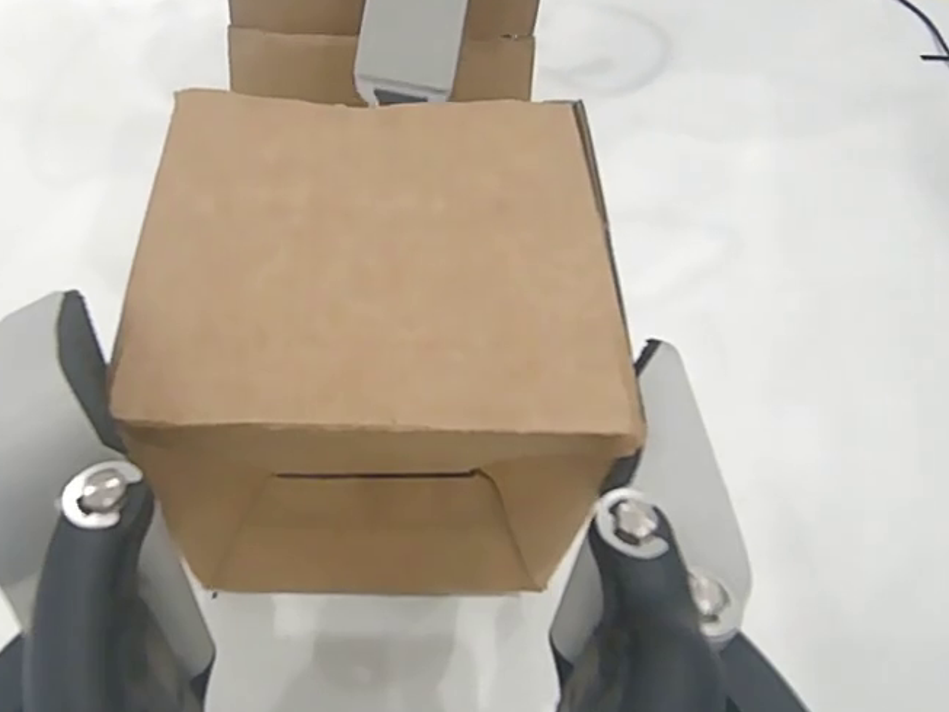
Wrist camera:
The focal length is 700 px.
Query: Camera-to-cardboard at (373, 374) range? Answer in a sentence.
Result: The cardboard at (373, 374) appears at a camera distance of 103 mm.
Query: the cardboard at (373, 374) broader than 31 mm
Reply YES or NO.
Result: YES
